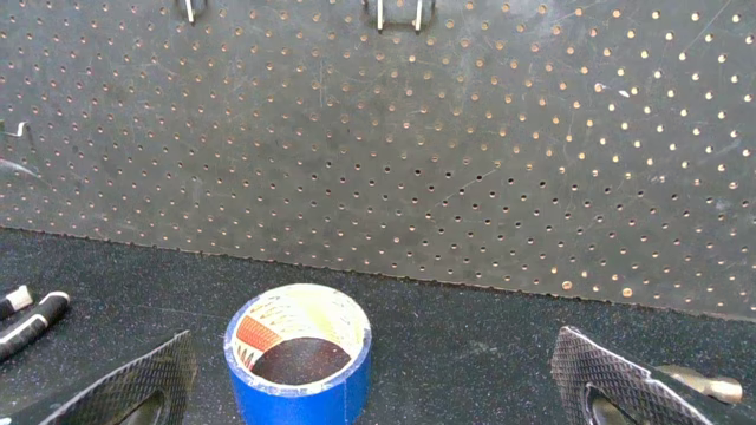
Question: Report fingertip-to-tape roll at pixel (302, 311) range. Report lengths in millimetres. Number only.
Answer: 194

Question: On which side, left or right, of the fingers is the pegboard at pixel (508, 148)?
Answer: right

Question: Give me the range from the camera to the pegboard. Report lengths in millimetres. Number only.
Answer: 313

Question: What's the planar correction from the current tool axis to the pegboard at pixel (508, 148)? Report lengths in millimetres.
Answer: right by 103 and down by 26

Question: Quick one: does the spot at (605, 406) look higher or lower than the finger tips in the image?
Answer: lower

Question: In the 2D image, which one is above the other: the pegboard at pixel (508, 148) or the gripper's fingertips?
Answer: the pegboard at pixel (508, 148)

